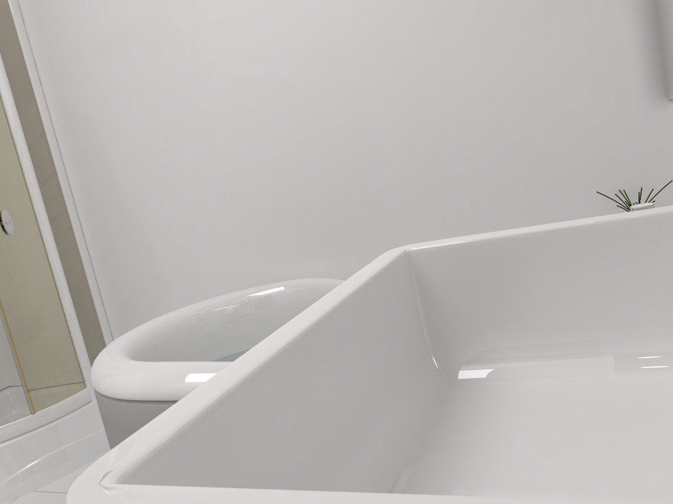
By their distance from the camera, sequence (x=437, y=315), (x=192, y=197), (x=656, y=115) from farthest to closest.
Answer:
(x=192, y=197), (x=656, y=115), (x=437, y=315)

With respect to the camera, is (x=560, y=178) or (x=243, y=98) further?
(x=243, y=98)

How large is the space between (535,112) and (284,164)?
38.1 inches

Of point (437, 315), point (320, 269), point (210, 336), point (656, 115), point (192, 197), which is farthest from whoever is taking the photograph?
point (192, 197)

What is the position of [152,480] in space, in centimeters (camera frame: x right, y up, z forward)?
(-11, -13, 34)

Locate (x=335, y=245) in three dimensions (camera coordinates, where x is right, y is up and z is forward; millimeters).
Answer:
(-4, 25, 2344)

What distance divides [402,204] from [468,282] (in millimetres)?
1397

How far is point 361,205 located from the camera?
2266 millimetres

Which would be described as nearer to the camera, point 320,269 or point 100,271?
point 320,269

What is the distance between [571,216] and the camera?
78.2 inches

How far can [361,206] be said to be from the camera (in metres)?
2.27

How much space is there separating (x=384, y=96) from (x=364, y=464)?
174 cm

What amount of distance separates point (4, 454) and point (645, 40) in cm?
282

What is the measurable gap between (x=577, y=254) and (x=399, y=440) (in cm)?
34

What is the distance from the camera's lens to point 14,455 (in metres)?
2.42

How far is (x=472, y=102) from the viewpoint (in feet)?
6.65

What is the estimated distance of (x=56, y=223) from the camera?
2678mm

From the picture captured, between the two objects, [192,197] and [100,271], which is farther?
[100,271]

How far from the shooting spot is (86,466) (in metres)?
2.59

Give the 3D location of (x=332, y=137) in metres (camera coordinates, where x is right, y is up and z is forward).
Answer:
(-0.01, 0.44, 2.25)

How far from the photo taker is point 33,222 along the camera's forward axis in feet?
8.41

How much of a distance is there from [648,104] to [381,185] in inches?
36.2

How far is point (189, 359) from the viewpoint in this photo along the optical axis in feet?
7.08
